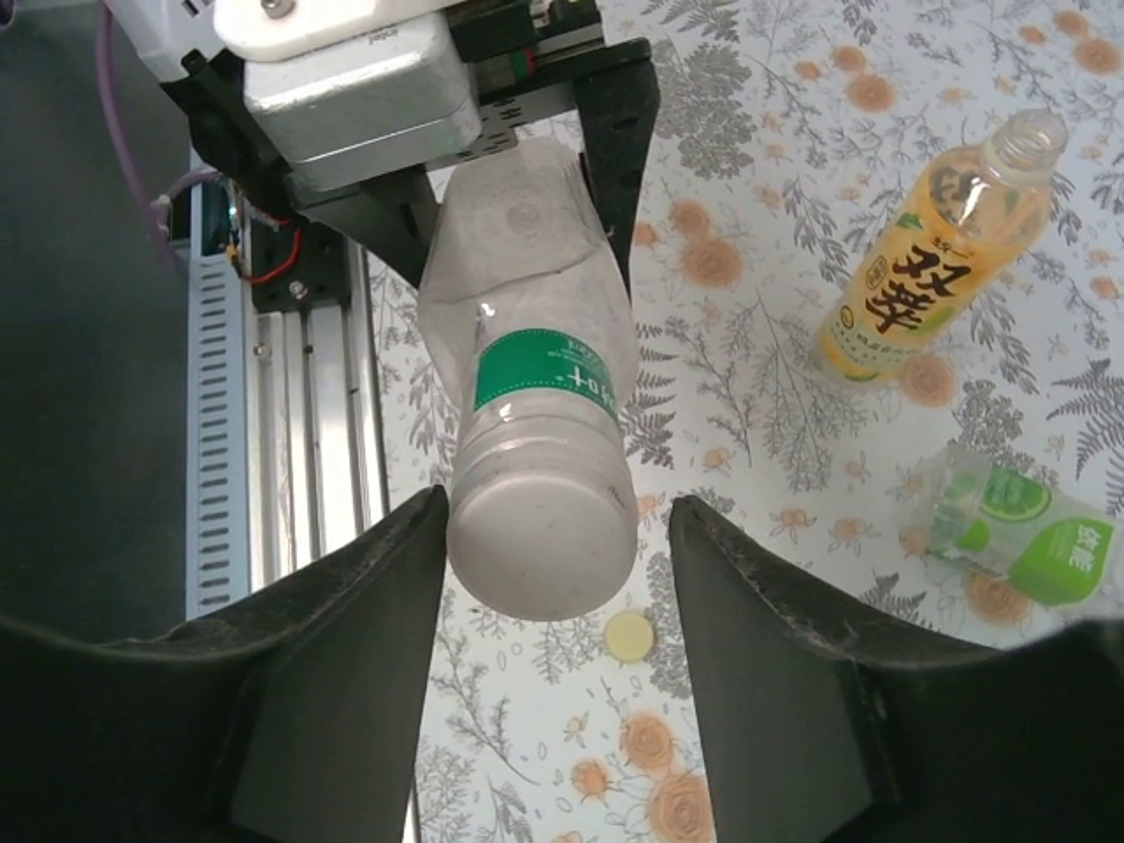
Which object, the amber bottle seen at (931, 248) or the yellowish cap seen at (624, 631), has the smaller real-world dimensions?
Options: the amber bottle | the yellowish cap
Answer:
the yellowish cap
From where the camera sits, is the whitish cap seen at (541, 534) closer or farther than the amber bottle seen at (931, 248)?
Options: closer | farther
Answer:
closer
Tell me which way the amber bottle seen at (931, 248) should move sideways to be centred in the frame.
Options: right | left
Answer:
left
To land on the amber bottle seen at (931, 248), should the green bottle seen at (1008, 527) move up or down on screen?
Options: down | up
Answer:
up
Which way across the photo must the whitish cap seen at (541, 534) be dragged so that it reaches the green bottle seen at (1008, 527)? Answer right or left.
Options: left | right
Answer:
right
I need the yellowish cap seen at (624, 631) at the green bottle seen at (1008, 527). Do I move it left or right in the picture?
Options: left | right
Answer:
right
